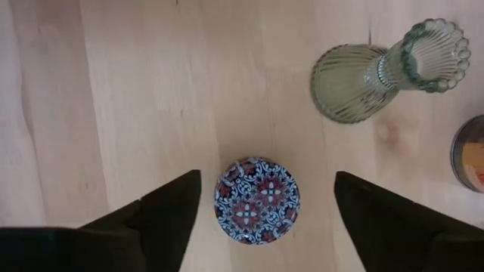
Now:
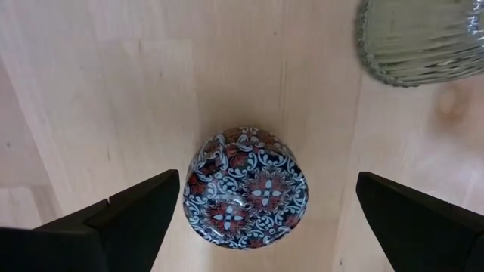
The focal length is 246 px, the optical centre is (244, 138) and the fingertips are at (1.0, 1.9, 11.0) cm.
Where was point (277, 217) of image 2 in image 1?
[280, 212]
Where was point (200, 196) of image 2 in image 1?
[226, 197]
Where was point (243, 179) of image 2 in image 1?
[254, 182]
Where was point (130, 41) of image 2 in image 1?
[175, 110]
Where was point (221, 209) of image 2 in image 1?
[241, 207]
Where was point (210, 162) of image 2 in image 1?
[232, 172]
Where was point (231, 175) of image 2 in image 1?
[246, 180]
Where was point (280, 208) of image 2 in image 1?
[282, 204]
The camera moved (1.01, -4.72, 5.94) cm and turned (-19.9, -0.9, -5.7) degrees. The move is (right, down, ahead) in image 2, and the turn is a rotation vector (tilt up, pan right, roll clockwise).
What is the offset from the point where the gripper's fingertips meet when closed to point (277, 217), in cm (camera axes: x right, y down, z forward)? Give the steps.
Same point in image 1: (280, 212)
Lens distortion: small
Corrected for the turn = (280, 212) rotated by (19.9, 0.9, 5.7) degrees = (279, 128)
Parallax in y = 128 − 217 = -89 px
Pixels from centre = 128 − 138 = -10 px
Depth = (focal length × move down − pixels from centre × move ahead) / parallax = (246 × (-4.72) − (-10) × 5.94) / (-89) = (-1161.12 − (-59.4)) / (-89) = -1101.72 / (-89) = 12.4 cm
Right of the camera = (x − centre x) × depth / focal length = (277 − 244) × 12.4 / 246 = 1.7 cm
Down from the camera = (y − centre y) × depth / focal length = (217 − 138) × 12.4 / 246 = 4.0 cm
Offset = (right, down, depth) − fingertips = (1.7, 4.0, 12.4) − (1.0, 1.9, 11.0) = (0.7, 2.1, 1.4) cm
Would the fingertips close on that exact spot? no
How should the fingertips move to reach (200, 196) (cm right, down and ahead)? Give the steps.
Same point in image 1: (226, 197)
Lens distortion: small
Corrected for the turn = (226, 197) rotated by (19.9, 0.9, 5.7) degrees = (229, 109)
Parallax in y = 109 − 196 = -87 px
Pixels from centre = 109 − 138 = -29 px
Depth = (focal length × move down − pixels from centre × move ahead) / parallax = (246 × (-4.72) − (-29) × 5.94) / (-87) = (-1161.12 − (-172.26)) / (-87) = -988.86 / (-87) = 11.4 cm
Right of the camera = (x − centre x) × depth / focal length = (200 − 244) × 11.4 / 246 = -2.0 cm
Down from the camera = (y − centre y) × depth / focal length = (196 − 138) × 11.4 / 246 = 2.7 cm
Offset = (right, down, depth) − fingertips = (-2.0, 2.7, 11.4) − (1.0, 1.9, 11.0) = (-3.0, 0.8, 0.4) cm
Would the fingertips close on that exact spot? maybe
